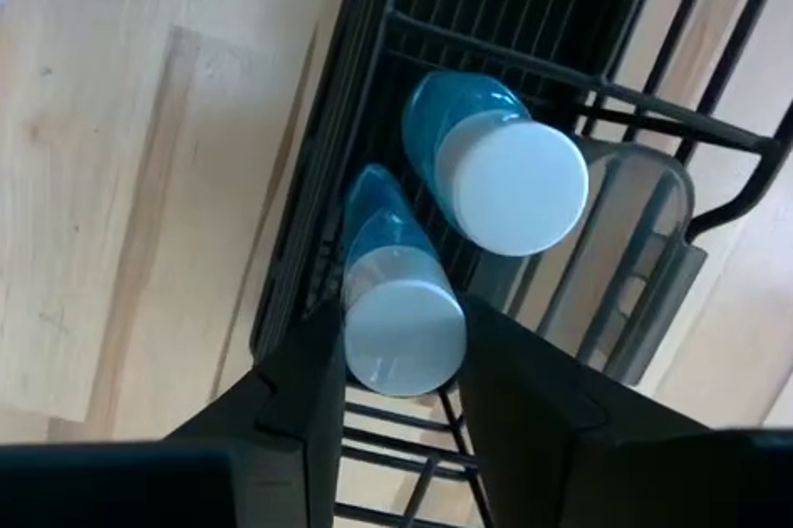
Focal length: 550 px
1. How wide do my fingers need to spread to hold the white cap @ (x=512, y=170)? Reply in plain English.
roughly 2.5 cm
